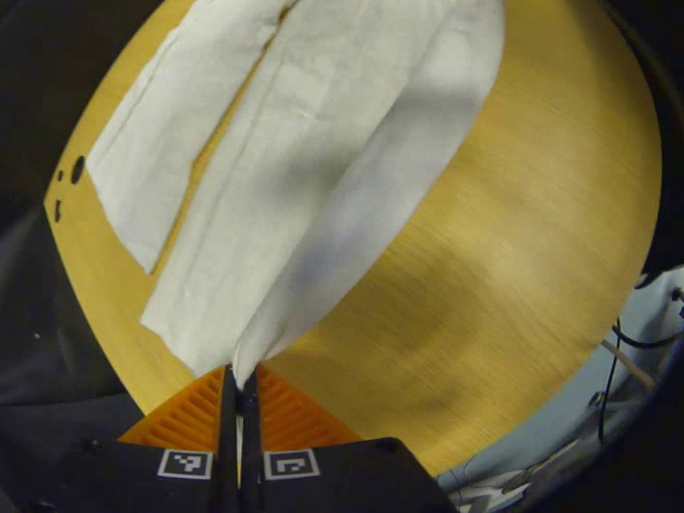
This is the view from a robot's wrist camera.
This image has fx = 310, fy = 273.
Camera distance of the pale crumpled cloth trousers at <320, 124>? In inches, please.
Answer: roughly 7.7 inches
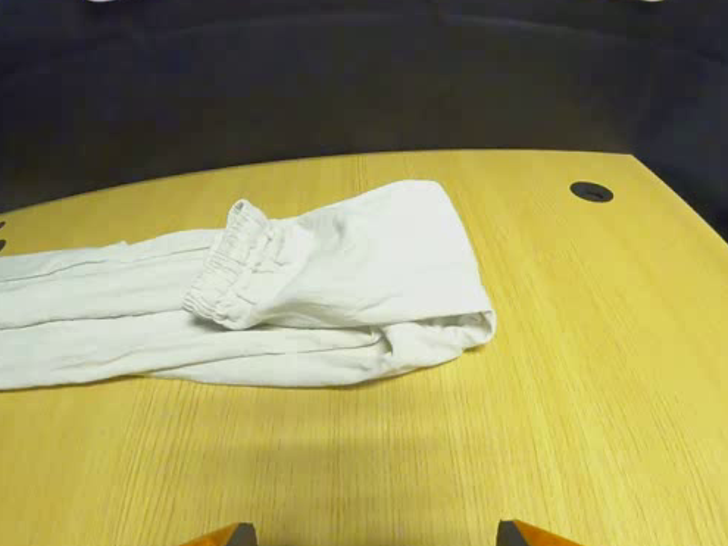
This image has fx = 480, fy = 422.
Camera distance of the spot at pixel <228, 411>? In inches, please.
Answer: roughly 12.3 inches
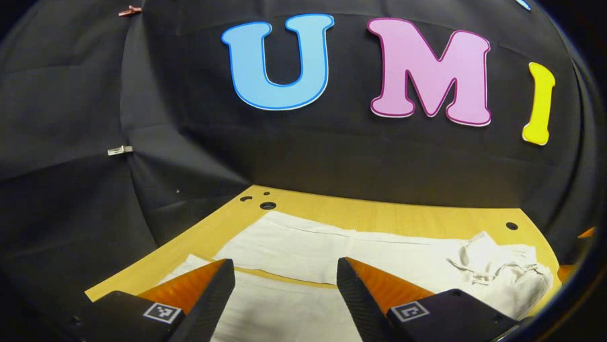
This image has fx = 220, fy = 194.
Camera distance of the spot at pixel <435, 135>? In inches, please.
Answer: roughly 20.1 inches
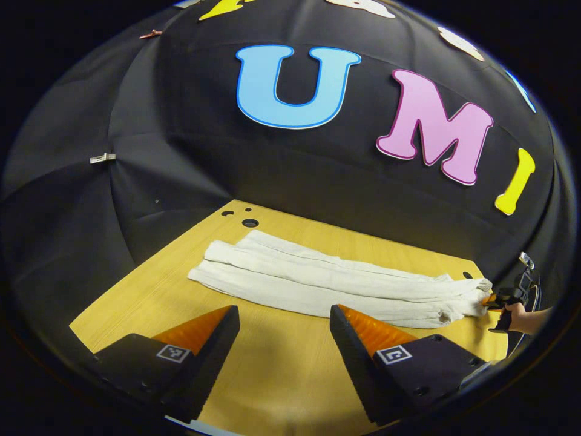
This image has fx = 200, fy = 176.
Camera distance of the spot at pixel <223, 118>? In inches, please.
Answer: roughly 18.8 inches
